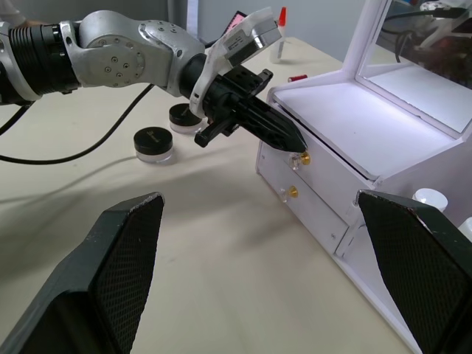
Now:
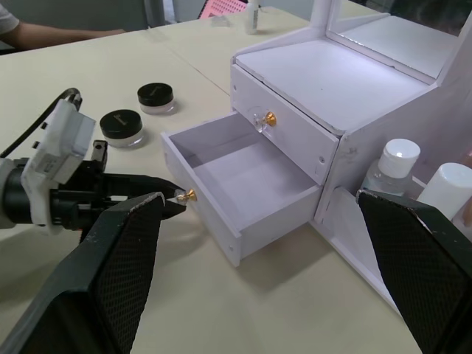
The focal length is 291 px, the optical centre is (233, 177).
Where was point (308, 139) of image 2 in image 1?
[341, 180]
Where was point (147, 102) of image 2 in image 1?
[177, 122]
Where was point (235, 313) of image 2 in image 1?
[257, 339]
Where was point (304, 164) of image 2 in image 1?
[333, 201]
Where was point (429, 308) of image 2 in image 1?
on the gripper
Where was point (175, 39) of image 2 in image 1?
hidden
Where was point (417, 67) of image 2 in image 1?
[442, 120]
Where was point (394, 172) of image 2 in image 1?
hidden
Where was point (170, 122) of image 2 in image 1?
hidden
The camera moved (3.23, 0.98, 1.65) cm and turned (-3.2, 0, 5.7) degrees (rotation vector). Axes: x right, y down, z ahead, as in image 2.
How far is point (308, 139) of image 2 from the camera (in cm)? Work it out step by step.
Match in image 1: (341, 180)
Lens distortion: small
Without the rotation = (341, 180) rotated by (3.2, 0, -5.7) degrees = (340, 153)
Disparity in x = 340 − 308 = 32 px
Pixels from centre = 340 − 233 = 107 px
Depth = (focal length × move right − pixels from centre × move ahead) ÷ disparity = (291 × 3.23 − 107 × 1.65) ÷ 32 = (939.93 − 176.55) ÷ 32 = 763.38 ÷ 32 = 23.9 cm
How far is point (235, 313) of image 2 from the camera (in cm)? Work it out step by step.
Match in image 1: (257, 339)
Lens distortion: small
Without the rotation = (257, 339) rotated by (3.2, 0, -5.7) degrees = (271, 315)
Disparity in x = 271 − 235 = 36 px
Pixels from centre = 271 − 233 = 38 px
Depth = (focal length × move right − pixels from centre × move ahead) ÷ disparity = (291 × 3.23 − 38 × 1.65) ÷ 36 = (939.93 − 62.7) ÷ 36 = 877.23 ÷ 36 = 24.4 cm
